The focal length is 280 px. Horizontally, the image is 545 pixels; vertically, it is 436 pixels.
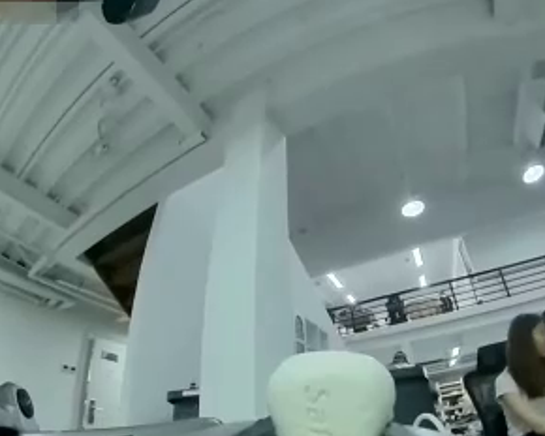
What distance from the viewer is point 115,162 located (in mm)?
1944

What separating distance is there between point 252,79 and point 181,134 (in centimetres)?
50.1

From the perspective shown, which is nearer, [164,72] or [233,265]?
[233,265]

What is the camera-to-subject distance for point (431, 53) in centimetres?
123.5

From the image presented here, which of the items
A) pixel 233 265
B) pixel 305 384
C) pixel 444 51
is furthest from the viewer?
pixel 444 51

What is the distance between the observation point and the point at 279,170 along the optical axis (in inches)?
52.77

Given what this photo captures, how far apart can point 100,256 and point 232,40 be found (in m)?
2.101

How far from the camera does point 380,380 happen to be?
0.091m

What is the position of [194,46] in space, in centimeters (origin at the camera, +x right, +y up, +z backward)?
(-41.5, 89.1, -144.1)

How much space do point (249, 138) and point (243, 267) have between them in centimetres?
68.0

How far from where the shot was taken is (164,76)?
148.0 cm

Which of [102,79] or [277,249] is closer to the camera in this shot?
[277,249]

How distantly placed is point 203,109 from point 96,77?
640 mm

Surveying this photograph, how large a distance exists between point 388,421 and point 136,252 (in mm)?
2616

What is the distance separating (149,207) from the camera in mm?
2019

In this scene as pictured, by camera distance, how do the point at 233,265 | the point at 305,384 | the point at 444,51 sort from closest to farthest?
the point at 305,384 < the point at 233,265 < the point at 444,51

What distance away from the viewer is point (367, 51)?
133.0 cm

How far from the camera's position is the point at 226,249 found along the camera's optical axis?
99.8 centimetres

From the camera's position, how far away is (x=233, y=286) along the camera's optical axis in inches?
34.75

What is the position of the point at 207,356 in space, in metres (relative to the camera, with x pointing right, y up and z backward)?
(-0.209, -0.404, -0.791)

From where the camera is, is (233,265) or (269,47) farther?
(269,47)

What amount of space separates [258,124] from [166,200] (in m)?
0.875

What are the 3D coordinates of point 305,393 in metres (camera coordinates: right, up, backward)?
(0.011, -0.065, -0.092)
